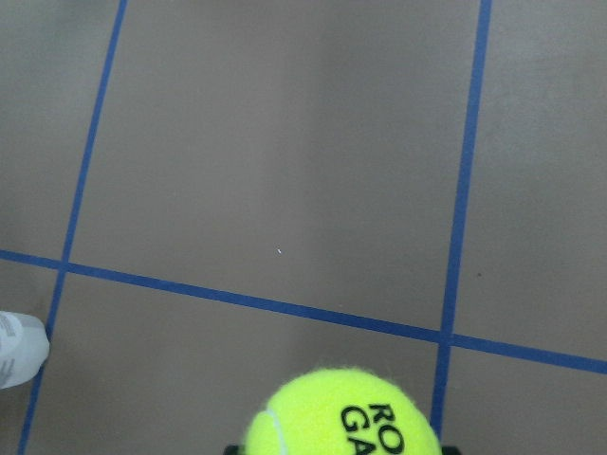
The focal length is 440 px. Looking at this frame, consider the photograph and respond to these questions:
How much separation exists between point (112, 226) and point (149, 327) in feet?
0.38

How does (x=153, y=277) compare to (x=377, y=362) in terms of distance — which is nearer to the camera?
(x=377, y=362)

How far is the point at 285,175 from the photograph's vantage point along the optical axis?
42.5 cm

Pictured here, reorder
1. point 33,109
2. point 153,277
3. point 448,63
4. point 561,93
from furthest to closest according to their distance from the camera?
point 33,109 → point 153,277 → point 448,63 → point 561,93

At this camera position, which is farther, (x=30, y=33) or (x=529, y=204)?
(x=30, y=33)

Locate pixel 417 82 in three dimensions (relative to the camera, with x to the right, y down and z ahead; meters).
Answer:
(0.107, -0.134, 0.409)

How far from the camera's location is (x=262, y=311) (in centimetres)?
40.8

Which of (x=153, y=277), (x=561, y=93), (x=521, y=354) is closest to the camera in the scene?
(x=521, y=354)

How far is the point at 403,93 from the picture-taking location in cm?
41.0

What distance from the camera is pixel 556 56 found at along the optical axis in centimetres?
38.2

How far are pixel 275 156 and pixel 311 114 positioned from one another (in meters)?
0.06

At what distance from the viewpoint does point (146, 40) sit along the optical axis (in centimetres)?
49.5

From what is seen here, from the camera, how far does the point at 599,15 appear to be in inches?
14.90

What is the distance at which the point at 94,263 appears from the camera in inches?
18.17

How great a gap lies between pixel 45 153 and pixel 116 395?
0.937 feet

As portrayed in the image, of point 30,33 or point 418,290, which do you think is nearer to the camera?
point 418,290

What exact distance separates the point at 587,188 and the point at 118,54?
0.50 metres

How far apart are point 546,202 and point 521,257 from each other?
5.1 centimetres

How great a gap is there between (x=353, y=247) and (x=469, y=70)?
19.3cm

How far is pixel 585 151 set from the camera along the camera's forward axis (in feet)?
1.19

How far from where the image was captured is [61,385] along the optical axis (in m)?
0.45

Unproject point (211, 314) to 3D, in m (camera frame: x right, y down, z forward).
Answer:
(-0.088, 0.085, 0.420)

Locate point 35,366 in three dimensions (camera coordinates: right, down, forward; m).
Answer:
(-0.267, 0.140, 0.434)
